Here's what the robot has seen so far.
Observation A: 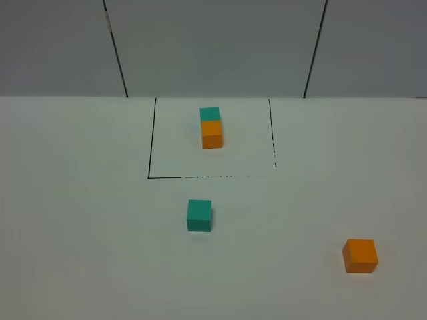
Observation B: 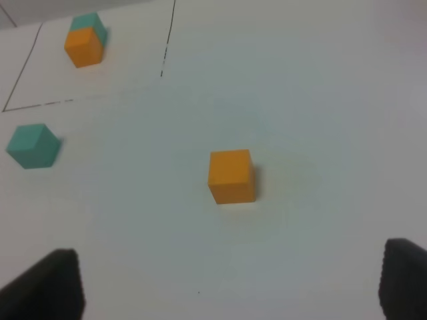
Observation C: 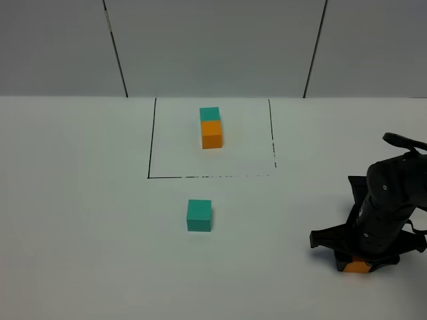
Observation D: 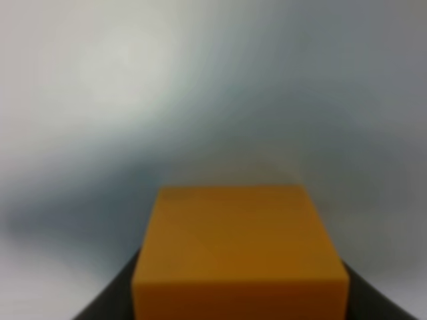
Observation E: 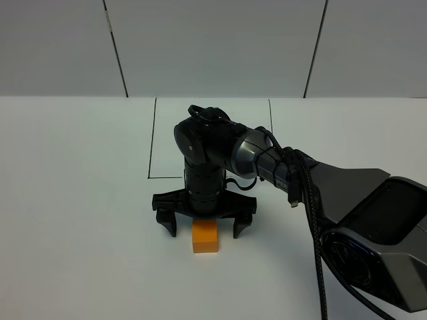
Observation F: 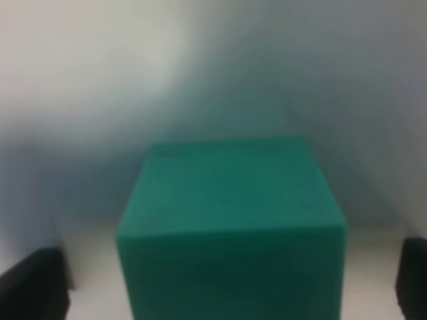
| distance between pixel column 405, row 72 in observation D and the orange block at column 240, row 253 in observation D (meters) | 0.059 |
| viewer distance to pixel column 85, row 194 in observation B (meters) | 0.470 |
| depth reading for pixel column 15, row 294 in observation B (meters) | 0.091 |
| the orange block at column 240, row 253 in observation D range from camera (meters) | 0.088 |
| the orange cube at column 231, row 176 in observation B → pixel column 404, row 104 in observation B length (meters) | 0.211 |
